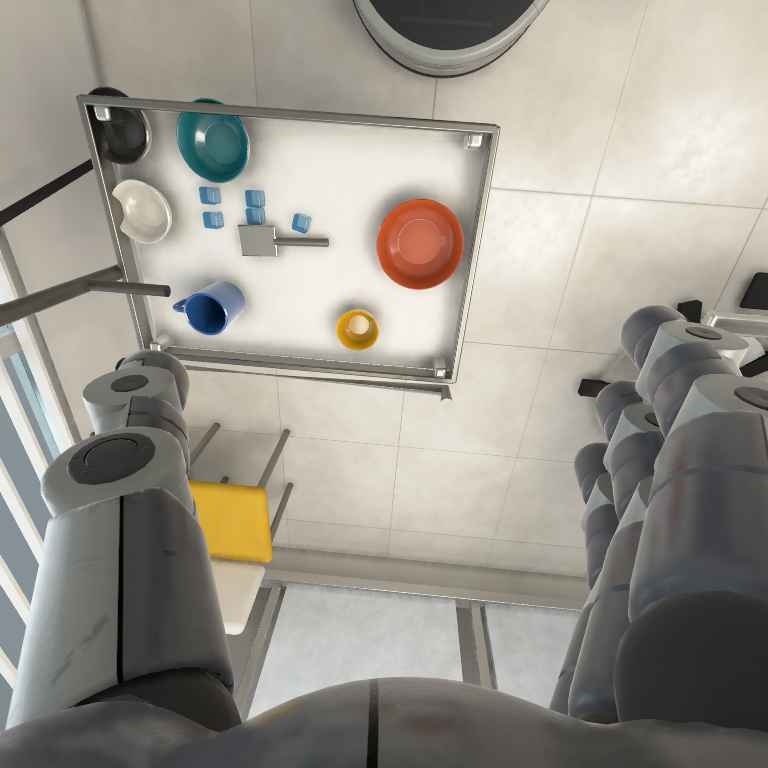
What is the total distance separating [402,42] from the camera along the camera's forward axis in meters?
1.071

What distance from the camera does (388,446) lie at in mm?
2046

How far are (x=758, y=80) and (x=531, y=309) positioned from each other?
946 millimetres

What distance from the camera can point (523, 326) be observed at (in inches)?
66.76

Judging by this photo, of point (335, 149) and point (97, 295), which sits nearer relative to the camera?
point (335, 149)

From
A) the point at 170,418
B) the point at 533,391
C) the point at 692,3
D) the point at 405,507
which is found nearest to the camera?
the point at 170,418

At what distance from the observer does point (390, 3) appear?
3.391ft

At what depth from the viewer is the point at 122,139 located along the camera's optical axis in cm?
67.8

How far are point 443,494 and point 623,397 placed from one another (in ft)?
6.991

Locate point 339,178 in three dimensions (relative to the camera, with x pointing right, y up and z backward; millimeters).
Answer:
(-76, 353, -691)

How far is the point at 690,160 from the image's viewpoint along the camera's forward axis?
4.510 ft

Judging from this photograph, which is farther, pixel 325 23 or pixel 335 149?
pixel 325 23

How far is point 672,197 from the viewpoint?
143.1cm

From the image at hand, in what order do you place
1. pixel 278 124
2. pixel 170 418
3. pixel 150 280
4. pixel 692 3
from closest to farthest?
pixel 170 418 → pixel 278 124 → pixel 150 280 → pixel 692 3

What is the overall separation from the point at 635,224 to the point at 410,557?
2050mm

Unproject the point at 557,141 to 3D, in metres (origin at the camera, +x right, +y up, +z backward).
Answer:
(0.592, 0.828, -1.373)

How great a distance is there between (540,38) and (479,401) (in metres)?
1.319

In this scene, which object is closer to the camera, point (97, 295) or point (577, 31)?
point (577, 31)

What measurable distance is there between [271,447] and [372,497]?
2.016ft

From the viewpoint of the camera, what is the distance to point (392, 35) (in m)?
1.065

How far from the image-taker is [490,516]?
7.332 ft

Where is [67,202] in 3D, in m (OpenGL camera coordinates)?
(-1.011, 0.580, -1.284)

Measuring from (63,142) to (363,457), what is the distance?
1668mm
